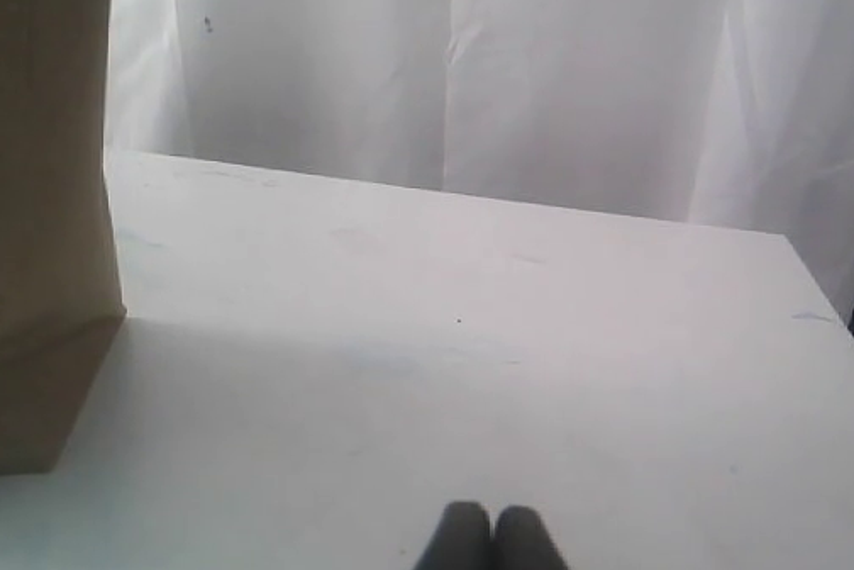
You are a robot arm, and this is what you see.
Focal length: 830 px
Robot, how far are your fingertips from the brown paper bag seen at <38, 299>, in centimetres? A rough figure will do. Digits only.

31

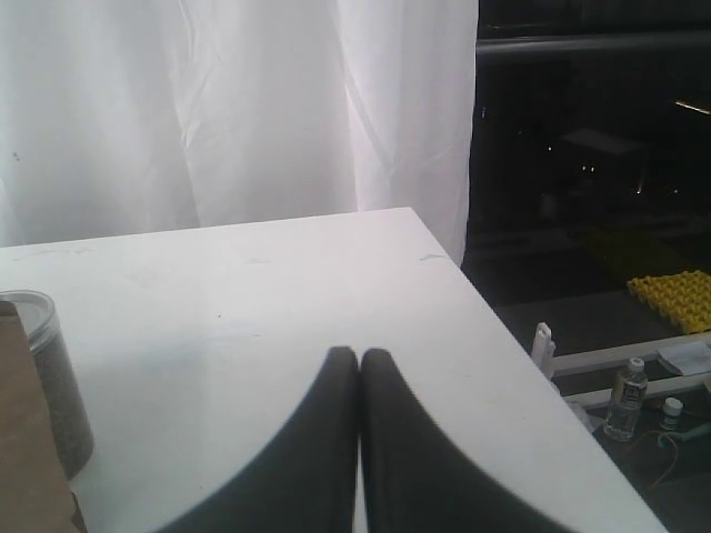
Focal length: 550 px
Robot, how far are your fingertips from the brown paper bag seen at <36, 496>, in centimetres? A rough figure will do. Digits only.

24

